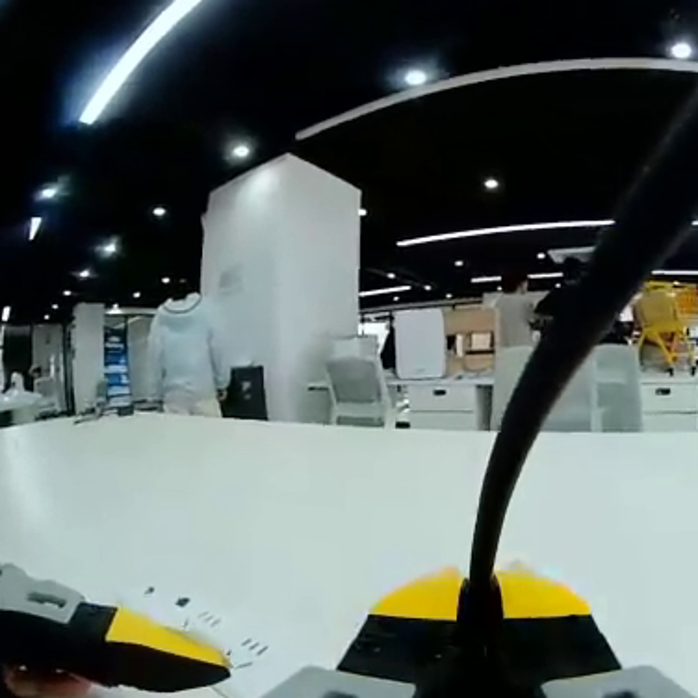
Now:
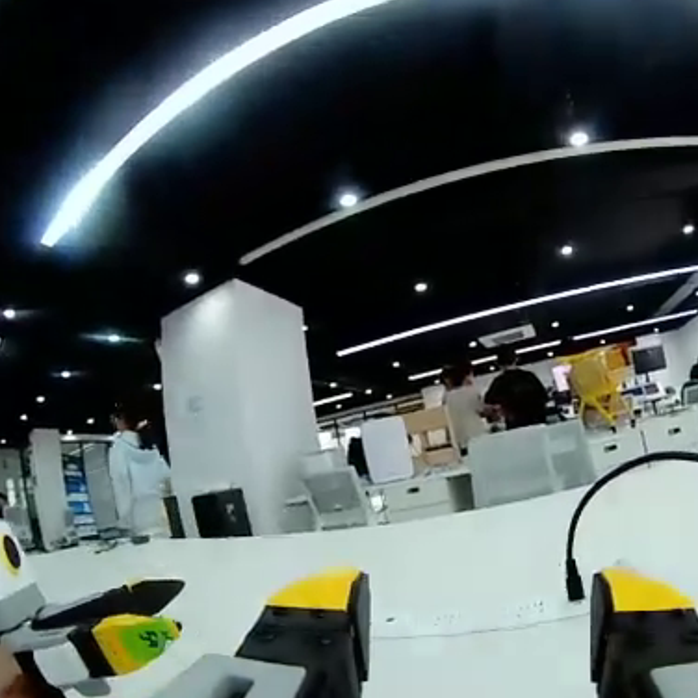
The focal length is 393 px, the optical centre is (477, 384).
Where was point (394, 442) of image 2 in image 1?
[429, 337]
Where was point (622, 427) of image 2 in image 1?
[681, 373]
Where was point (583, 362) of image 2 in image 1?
[653, 293]
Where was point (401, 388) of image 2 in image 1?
[462, 289]
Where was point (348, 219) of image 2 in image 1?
[413, 101]
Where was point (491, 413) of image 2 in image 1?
[542, 325]
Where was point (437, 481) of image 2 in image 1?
[466, 387]
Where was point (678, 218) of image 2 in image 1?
out of view
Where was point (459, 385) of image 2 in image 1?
[513, 291]
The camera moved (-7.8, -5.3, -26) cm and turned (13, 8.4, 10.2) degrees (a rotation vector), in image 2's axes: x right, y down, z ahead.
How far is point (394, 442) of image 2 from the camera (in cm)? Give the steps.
Match in image 1: (429, 337)
Lens distortion: small
Without the rotation = (429, 337) rotated by (-13, -8.4, -10.2) degrees = (369, 441)
Parallax in x = 369 - 394 = -25 px
Pixels from centre = 369 - 477 = -108 px
Depth = (focal length * move right - pixels from centre * move ahead) / parallax = (393 * (-7.8) - (-108) * (-26)) / (-25) = (-3065.4 - 2808) / (-25) = -5873.4 / (-25) = 234.9 cm
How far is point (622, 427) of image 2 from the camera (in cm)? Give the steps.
Match in image 1: (681, 373)
Lens distortion: too large to triangulate
Depth ≈ 237.7 cm
